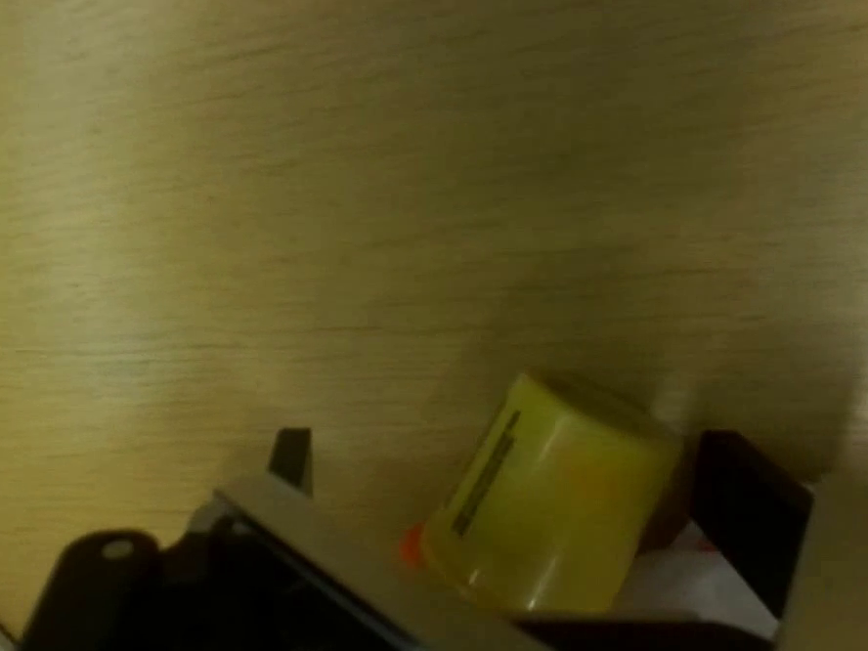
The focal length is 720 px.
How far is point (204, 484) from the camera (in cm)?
22.2
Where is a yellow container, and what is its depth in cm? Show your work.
Location: (553, 497)
Endpoints: (473, 456), (637, 548)
Apparent size = sqrt((637 - 473)^2 + (548 - 456)^2) = 188 px
True size ≈ 3.8 cm
Distance from the camera = focal length * true size / apparent size = 720 * 3.8 / 188 = 14.6 cm
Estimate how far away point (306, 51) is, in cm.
16.9
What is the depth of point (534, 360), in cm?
17.4
